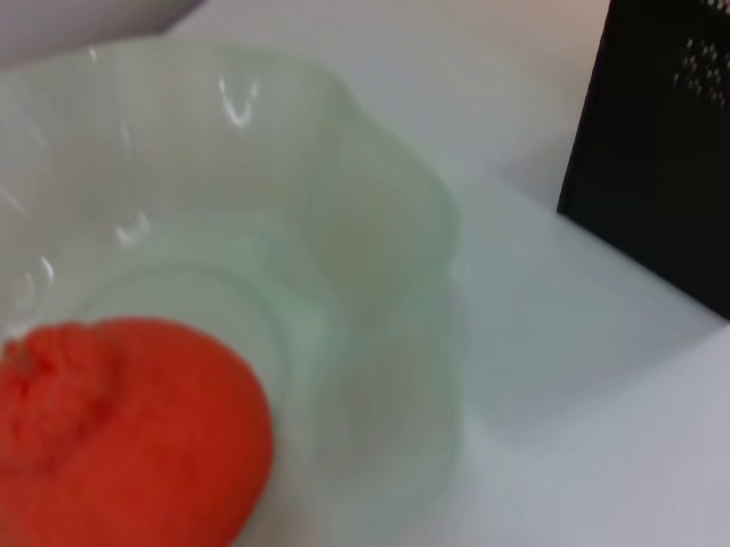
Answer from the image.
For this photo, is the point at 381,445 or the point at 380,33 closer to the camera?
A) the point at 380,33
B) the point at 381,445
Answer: B
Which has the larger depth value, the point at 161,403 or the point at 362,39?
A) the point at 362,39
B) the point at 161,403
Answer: A
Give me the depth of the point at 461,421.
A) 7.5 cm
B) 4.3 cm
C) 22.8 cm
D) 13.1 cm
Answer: C
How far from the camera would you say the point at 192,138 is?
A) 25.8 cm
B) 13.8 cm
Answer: A
